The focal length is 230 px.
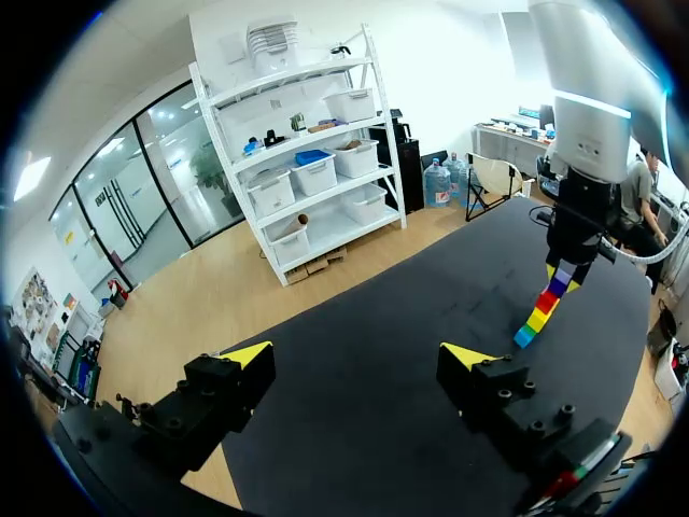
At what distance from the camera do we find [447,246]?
1.886ft

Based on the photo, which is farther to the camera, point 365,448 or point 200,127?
point 200,127

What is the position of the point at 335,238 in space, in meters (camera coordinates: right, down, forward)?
(-0.148, -0.189, 1.724)

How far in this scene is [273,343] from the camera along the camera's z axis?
450 mm

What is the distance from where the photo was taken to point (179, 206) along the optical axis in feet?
7.257

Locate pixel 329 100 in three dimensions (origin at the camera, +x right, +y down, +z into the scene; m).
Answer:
(-0.168, -1.106, 1.250)

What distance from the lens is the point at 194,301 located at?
68.40 inches

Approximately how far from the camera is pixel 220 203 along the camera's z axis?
2478 mm

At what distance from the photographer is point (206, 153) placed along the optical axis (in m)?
2.051

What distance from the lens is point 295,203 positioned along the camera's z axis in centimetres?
140.7

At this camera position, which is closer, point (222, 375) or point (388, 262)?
point (222, 375)

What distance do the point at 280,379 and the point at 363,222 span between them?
4.943 ft

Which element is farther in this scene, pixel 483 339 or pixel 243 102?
pixel 243 102

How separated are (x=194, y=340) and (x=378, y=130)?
226.9cm

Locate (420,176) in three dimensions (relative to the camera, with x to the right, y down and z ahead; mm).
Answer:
(595, -791, 1892)

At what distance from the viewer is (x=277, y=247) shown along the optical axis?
1532 millimetres

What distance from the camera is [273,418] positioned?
31.9cm

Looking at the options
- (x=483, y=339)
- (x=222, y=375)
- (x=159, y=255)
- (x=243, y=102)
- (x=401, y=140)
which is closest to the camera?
(x=222, y=375)

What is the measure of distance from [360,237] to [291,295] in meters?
0.770

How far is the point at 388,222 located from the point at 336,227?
0.425 m

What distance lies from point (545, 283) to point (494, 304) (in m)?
0.167

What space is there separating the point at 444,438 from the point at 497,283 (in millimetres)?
352

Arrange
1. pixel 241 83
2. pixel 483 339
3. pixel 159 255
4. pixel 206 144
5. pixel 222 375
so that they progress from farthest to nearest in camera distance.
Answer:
pixel 159 255 → pixel 206 144 → pixel 241 83 → pixel 483 339 → pixel 222 375
